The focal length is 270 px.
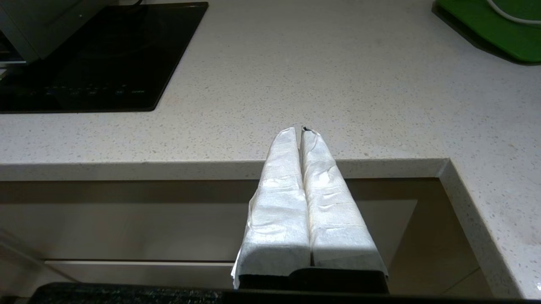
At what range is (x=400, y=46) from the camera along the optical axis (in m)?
0.420

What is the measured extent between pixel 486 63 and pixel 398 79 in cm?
13.0

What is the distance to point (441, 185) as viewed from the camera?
284 millimetres

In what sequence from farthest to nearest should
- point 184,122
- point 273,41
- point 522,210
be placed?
point 273,41, point 184,122, point 522,210

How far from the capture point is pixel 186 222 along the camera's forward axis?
348 mm

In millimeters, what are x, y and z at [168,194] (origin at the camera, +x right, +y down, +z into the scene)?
(-118, 46, 308)

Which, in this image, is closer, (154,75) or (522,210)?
(522,210)

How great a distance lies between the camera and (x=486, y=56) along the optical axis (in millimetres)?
383

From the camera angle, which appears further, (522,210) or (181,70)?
(181,70)

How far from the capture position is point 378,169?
277 millimetres

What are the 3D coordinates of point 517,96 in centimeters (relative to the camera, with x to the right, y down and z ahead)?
(29.3, -6.8, 32.1)

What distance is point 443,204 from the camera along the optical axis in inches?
11.66

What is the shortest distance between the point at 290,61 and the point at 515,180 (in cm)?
29.8

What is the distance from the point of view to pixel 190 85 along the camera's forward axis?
14.59 inches

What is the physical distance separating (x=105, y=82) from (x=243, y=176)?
0.256m

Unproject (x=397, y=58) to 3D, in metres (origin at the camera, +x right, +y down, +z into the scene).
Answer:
(0.183, -0.140, 0.396)

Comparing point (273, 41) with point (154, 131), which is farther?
point (273, 41)

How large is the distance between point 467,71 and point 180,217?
42.3 cm

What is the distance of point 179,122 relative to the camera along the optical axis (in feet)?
1.043

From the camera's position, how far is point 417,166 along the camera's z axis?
274mm

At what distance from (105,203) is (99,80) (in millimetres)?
183

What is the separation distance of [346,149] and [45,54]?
0.500m

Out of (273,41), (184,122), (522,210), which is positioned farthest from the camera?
(273,41)
